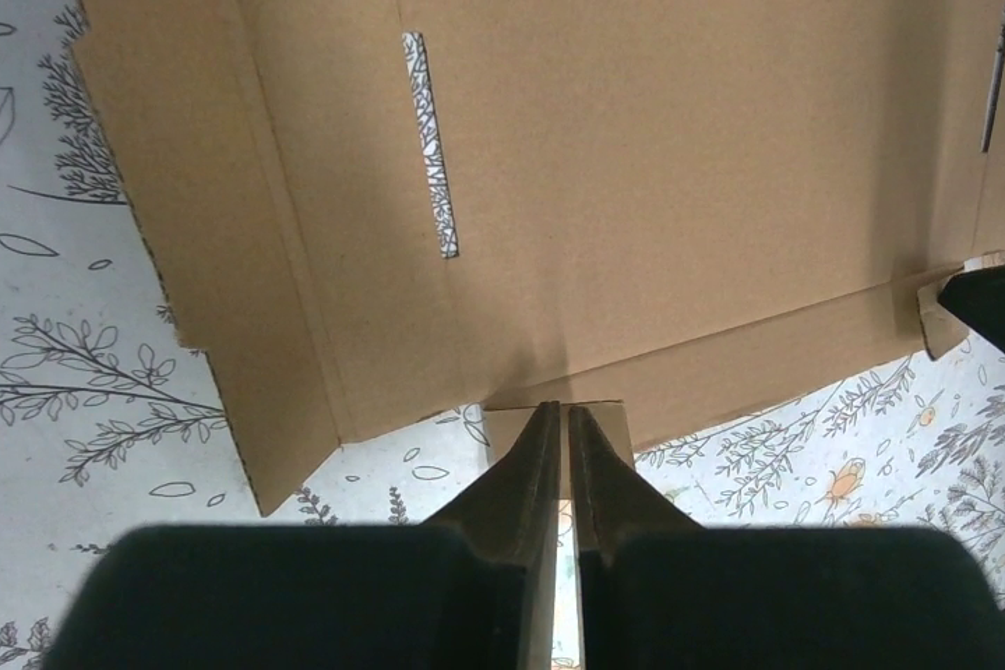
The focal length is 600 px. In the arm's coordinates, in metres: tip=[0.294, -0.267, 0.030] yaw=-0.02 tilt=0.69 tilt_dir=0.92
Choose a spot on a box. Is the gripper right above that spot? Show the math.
Box: at (723, 177)
Spot straight below the gripper: (535, 386)
Error right in the picture ≈ 0.057 m
Error up in the picture ≈ 0.055 m
Picture right, in the arm's axes = (cos(yaw), sin(yaw)) = (cos(-0.02), sin(-0.02)) = (1.000, -0.020)
Picture up, in the arm's axes = (-sin(yaw), cos(yaw)) = (0.020, 1.000)
Move = error right × picture right + error up × picture up = 0.057 × (1.000, -0.020) + 0.055 × (0.020, 1.000) = (0.058, 0.054) m
New position = tip + move = (0.294, -0.267) + (0.058, 0.054) = (0.352, -0.213) m
Distance to move = √(0.058² + 0.054²) = 0.079 m
Lined up (within 0.02 m)? 0.079 ≥ 0.02, so no
